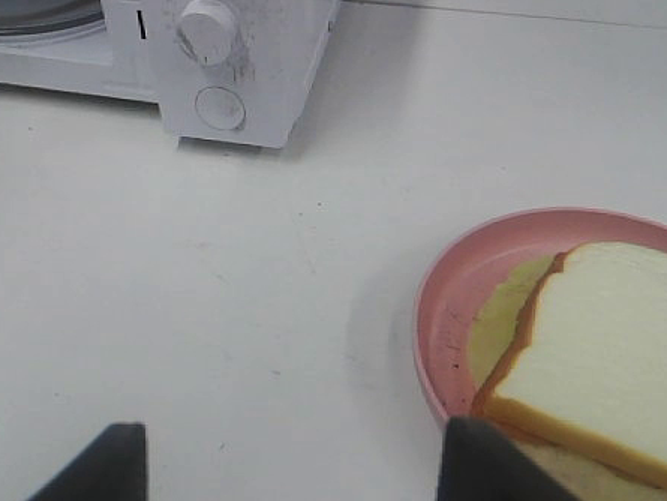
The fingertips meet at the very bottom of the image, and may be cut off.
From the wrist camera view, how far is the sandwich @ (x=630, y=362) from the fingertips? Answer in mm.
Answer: 298
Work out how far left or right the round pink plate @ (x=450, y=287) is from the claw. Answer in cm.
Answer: right: 10.2
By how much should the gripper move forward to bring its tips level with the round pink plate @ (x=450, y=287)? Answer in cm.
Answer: 31.7
